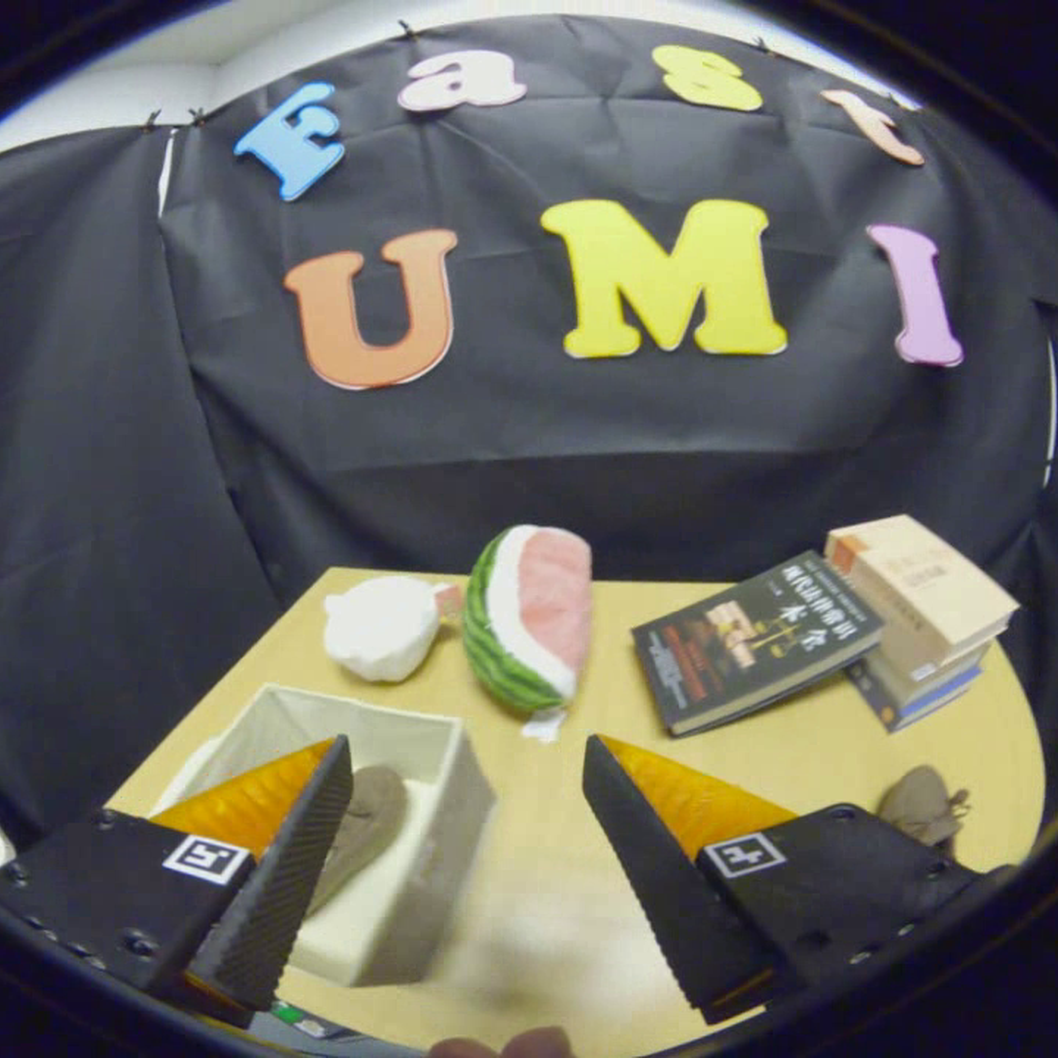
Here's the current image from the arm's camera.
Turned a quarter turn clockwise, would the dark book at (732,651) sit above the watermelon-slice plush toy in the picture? no
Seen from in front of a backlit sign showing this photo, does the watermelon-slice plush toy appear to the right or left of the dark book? left
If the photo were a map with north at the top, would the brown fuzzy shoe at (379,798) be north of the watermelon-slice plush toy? no
